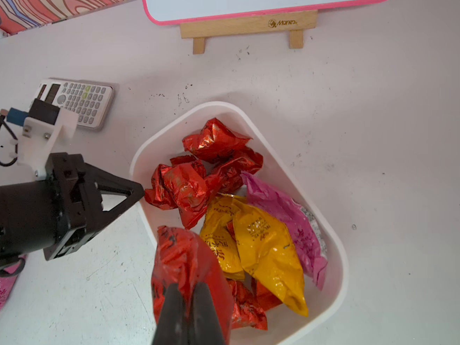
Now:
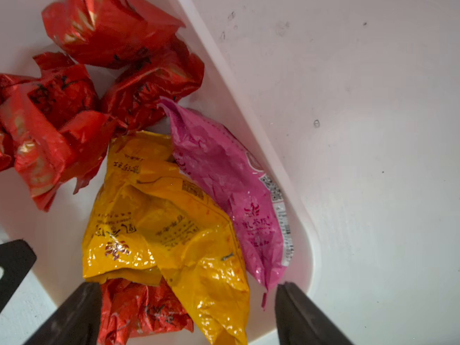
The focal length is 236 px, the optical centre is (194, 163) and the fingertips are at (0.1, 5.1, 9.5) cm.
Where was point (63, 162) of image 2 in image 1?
[204, 193]
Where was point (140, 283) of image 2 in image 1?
[231, 278]
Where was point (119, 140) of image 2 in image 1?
[215, 198]
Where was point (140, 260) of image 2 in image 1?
[231, 265]
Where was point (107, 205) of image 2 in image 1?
[212, 228]
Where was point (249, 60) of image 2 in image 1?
[308, 180]
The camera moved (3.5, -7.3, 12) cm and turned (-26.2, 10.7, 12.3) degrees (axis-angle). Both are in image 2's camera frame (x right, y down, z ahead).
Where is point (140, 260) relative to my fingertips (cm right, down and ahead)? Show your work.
Same point in image 1: (231, 265)
Lens distortion: small
With the camera's turn undone = (231, 265) rotated by (26.2, -10.7, -12.3) degrees = (193, 147)
Shift in y = 147 − 260 = -113 px
Pixels from centre = 147 − 163 = -16 px
Depth = (focal length × move down − pixels from centre × move ahead) ÷ shift = (236 × (-7.3) − (-16) × 12) ÷ (-113) = (-1722.8 − (-192)) ÷ (-113) = -1530.8 ÷ (-113) = 13.5 cm
Right of the camera ≈ -3.1 cm
Down from the camera ≈ 5.2 cm
Offset = (right, down, depth) − fingertips = (-3.1, 5.2, 13.5) − (0.1, 5.1, 9.5) = (-3.2, 0.1, 4.0) cm
Is that point where the fingertips would close? no
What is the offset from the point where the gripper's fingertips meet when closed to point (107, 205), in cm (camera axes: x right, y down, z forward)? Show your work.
Same point in image 1: (212, 228)
Lens distortion: small
With the camera's turn undone = (212, 228) rotated by (26.2, -10.7, -12.3) degrees = (169, 118)
Shift in y = 118 − 205 = -87 px
Pixels from centre = 118 − 163 = -45 px
Depth = (focal length × move down − pixels from centre × move ahead) ÷ shift = (236 × (-7.3) − (-45) × 12) ÷ (-87) = (-1722.8 − (-540)) ÷ (-87) = -1182.8 ÷ (-87) = 13.6 cm
Right of the camera = (x − centre x) × depth ÷ focal length = (107 − 194) × 13.6 ÷ 236 = -5.0 cm
Down from the camera = (y − centre y) × depth ÷ focal length = (205 − 163) × 13.6 ÷ 236 = 2.4 cm
Offset = (right, down, depth) − fingertips = (-5.0, 2.4, 13.6) − (0.1, 5.1, 9.5) = (-5.1, -2.7, 4.1) cm
Is that point where the fingertips would close? no
